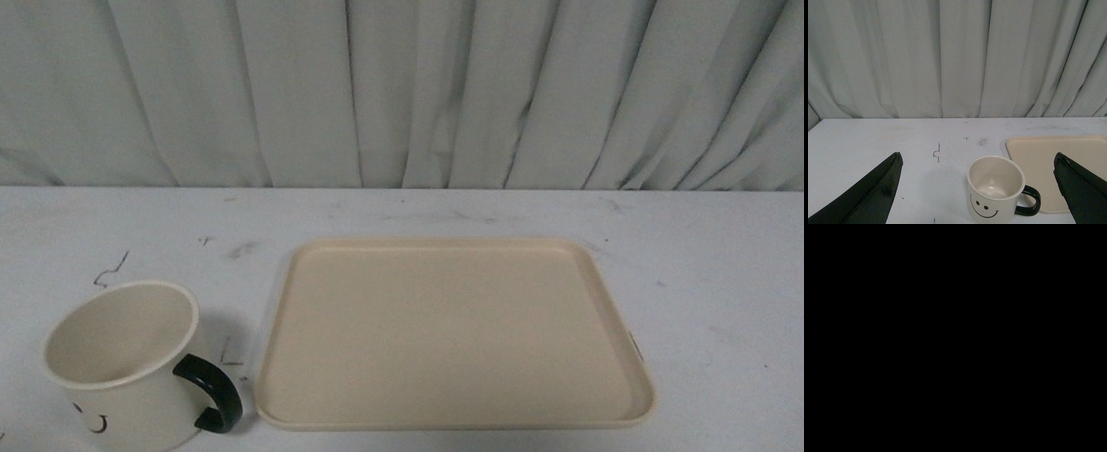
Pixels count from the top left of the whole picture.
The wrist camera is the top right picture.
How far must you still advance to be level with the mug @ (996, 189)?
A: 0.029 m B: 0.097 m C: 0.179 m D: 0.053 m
C
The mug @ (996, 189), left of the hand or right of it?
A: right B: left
A
